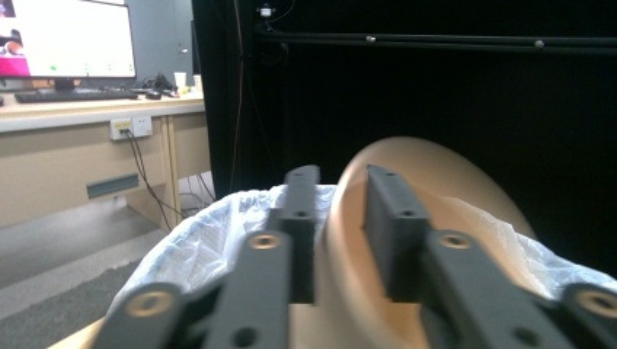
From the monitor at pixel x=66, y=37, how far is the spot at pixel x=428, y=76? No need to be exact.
Looks like 1.6 metres.
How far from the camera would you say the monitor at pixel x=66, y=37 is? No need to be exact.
The monitor at pixel x=66, y=37 sits about 1.4 metres away.
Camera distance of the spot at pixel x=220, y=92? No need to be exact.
That's 1.4 metres.
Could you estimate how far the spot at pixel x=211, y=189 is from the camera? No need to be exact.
2.0 metres, roughly.
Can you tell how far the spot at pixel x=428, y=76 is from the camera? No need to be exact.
Close to 1.0 metres.
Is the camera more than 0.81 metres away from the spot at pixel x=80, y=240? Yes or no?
yes
